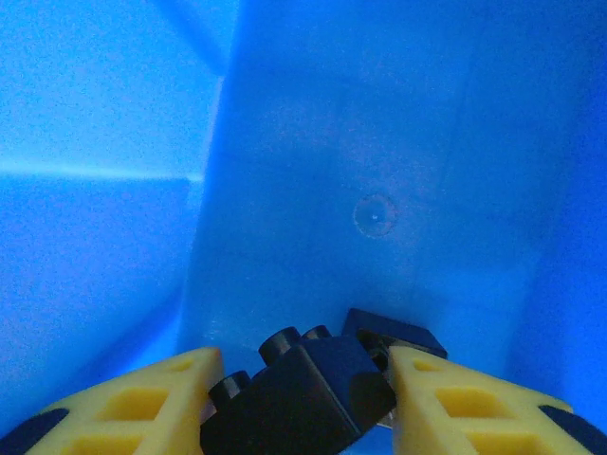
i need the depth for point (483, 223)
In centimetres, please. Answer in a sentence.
I'd say 13.6 cm.
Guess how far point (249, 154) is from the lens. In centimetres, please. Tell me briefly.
Close to 13.3 cm.
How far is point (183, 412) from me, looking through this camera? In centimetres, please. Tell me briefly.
6.2 cm.
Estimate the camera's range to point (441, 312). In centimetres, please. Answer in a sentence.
The depth is 14.0 cm.
